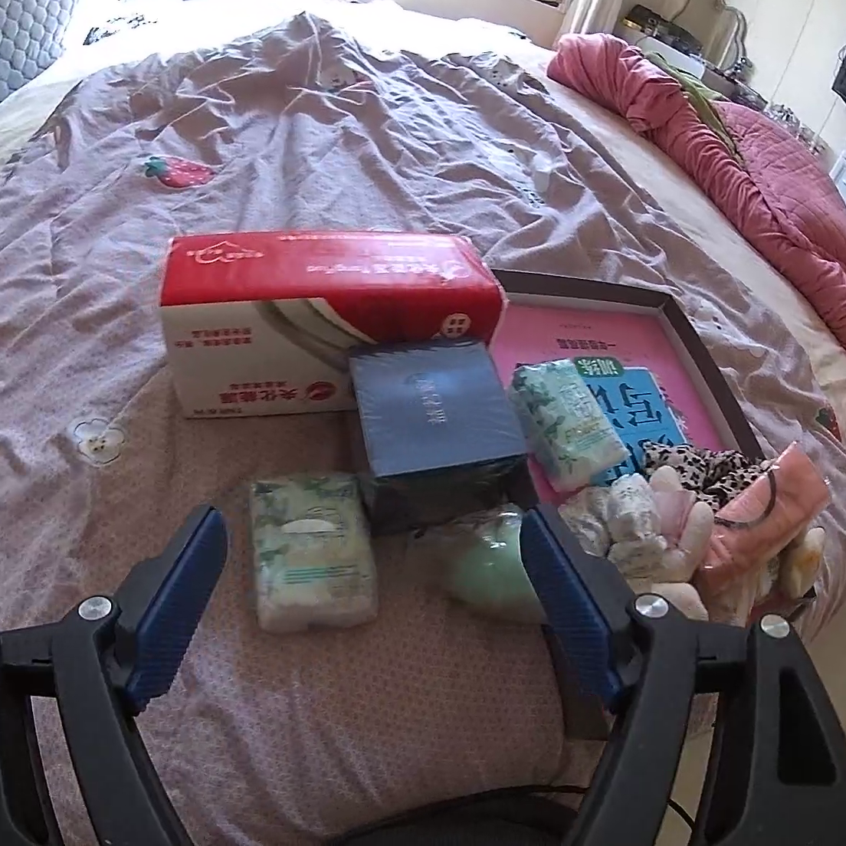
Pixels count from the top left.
Edge to edge, the tissue pack spans 5 cm.
Straight-line distance, the tissue pack at (313, 552) to the tray at (716, 379): 35 cm.
Relative to the camera, the tray sits at a depth of 32 cm.
